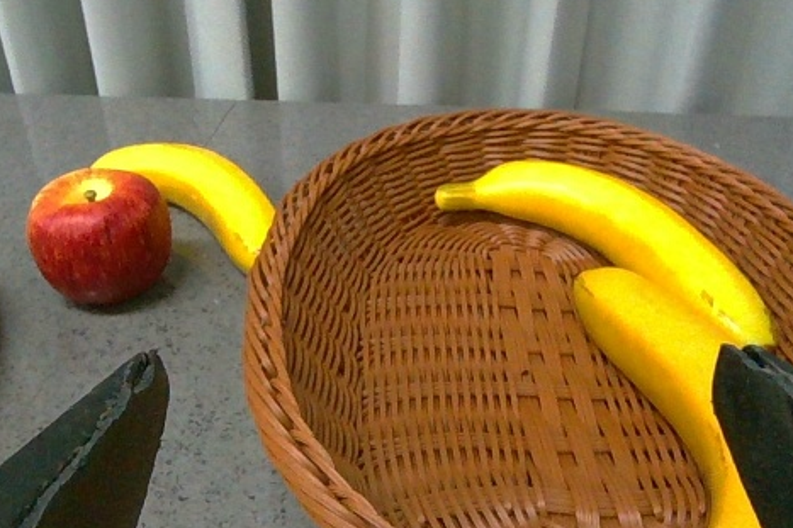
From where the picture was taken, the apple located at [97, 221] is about 34.5 cm away.
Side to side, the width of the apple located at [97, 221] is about 7.2 cm.
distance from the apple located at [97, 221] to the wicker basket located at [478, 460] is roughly 21.8 cm
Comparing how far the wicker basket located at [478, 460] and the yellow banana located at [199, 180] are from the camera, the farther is the yellow banana.
